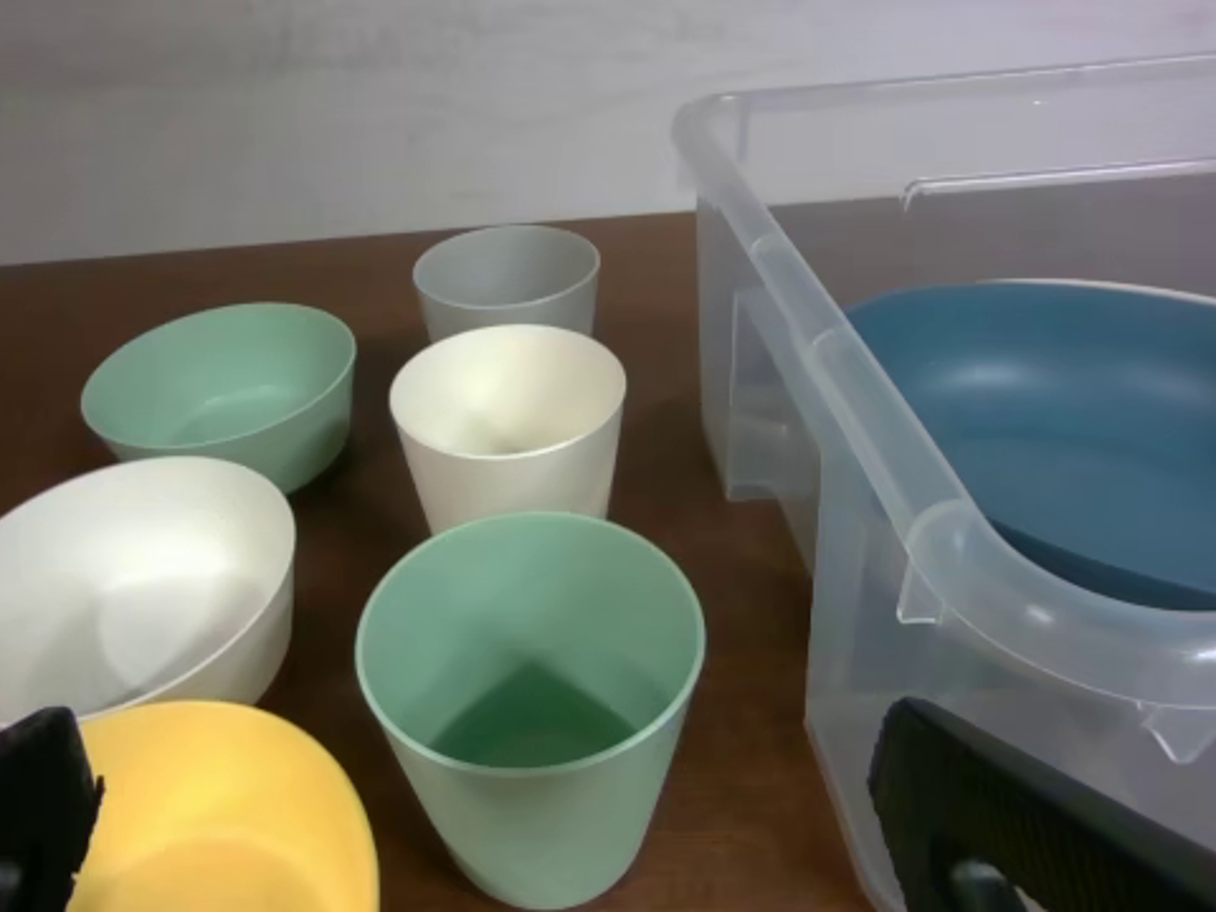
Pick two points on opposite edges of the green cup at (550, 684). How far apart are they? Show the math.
Actual size ≈ 9.1 cm
Edge pixels: (465, 524), (637, 848)
Size in the image = √((637 − 465)² + (848 − 524)²) = 367 px
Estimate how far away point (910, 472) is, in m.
0.144
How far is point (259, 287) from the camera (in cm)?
54.7
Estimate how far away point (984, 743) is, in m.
0.079
